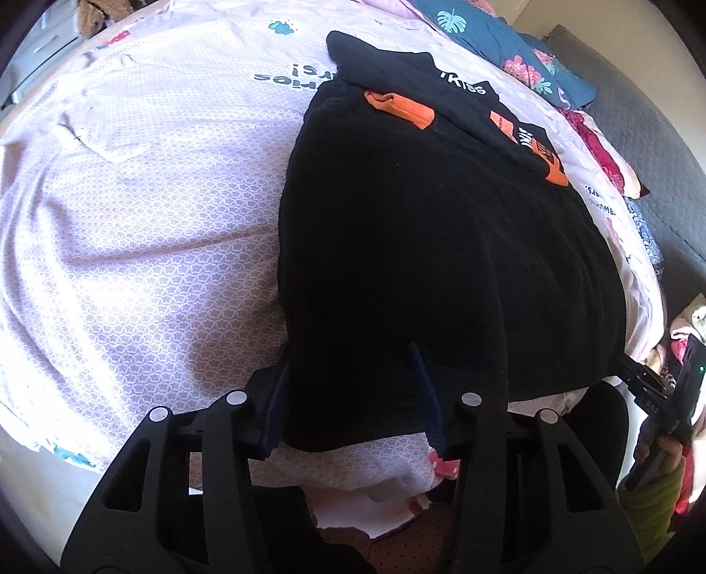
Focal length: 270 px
Q1. The surface at x=302, y=148 and the surface at x=430, y=334: distance? Reply in plain English.
A1. Measured point to point, the surface at x=302, y=148 and the surface at x=430, y=334 are 118 mm apart.

Q2. The surface at x=302, y=239 and the surface at x=432, y=130: distance? Reply in plain English.
A2. Measured point to point, the surface at x=302, y=239 and the surface at x=432, y=130 are 183 mm apart.

Q3. The surface at x=449, y=208 and the surface at x=384, y=306: distance? Reply in plain English.
A3. Measured point to point, the surface at x=449, y=208 and the surface at x=384, y=306 are 81 mm apart.

